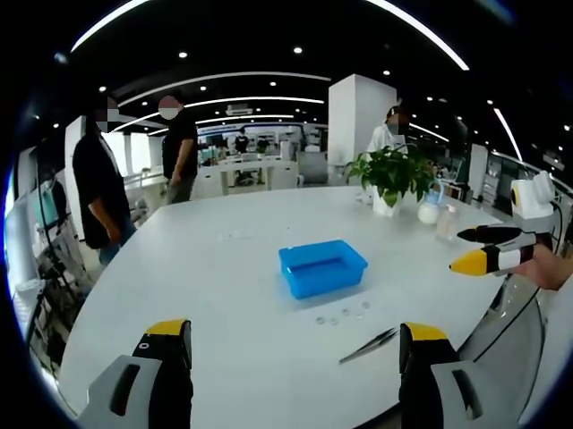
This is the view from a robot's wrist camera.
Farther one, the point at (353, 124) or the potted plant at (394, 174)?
The point at (353, 124)

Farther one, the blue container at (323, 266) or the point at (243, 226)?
The point at (243, 226)

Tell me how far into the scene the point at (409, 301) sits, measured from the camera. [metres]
0.334 metres

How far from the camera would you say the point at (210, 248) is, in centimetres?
53.7 centimetres

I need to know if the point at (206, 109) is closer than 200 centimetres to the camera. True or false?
False

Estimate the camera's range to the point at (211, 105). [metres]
3.978 metres

